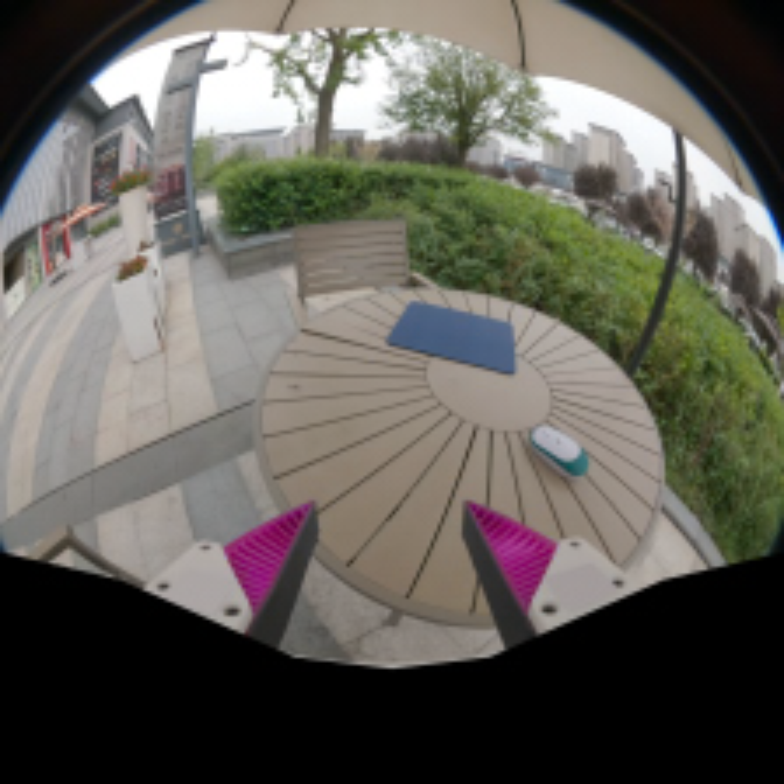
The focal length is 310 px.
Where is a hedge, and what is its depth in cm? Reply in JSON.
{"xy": [526, 229], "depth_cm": 214.6}
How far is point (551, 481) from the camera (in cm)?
37.2
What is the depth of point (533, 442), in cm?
40.3
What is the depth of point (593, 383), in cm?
55.1
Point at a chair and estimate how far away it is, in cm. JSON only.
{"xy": [351, 257], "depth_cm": 112.7}
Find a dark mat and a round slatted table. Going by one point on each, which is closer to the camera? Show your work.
Dark mat: at (453, 337), depth: about 62.5 cm
Round slatted table: at (369, 439), depth: about 41.3 cm
Comparison: 41.3 < 62.5
Closer to the camera: round slatted table
